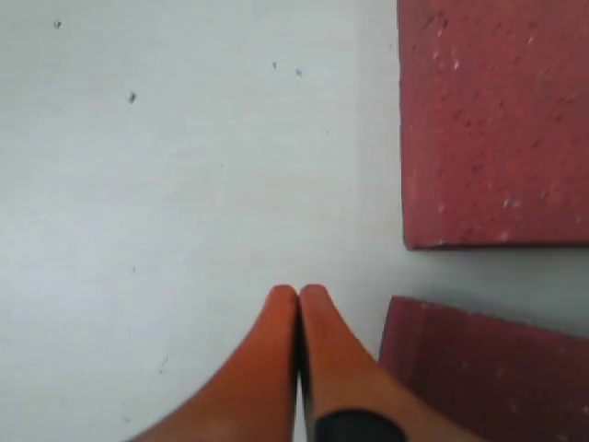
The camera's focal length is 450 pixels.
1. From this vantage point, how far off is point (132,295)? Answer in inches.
I'd estimate 7.9 inches.
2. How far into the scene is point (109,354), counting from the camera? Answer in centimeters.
Point (109,354) sits about 19.6 centimeters away.
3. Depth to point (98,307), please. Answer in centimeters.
Approximately 19.9 centimeters.
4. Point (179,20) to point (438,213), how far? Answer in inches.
approx 6.0 inches
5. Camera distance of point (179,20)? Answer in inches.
It's 8.7 inches away.
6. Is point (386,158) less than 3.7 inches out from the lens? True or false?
False.
